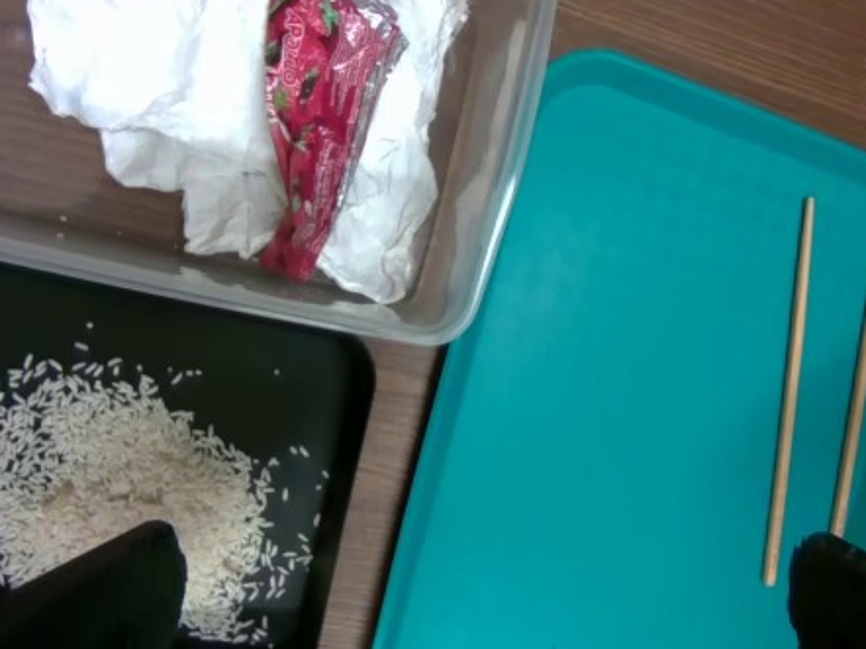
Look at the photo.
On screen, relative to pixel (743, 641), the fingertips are higher.
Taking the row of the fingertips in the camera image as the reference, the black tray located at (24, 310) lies above it.
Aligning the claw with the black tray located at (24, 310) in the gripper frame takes 217 millimetres left and 48 millimetres down.
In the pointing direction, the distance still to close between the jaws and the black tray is 197 millimetres.
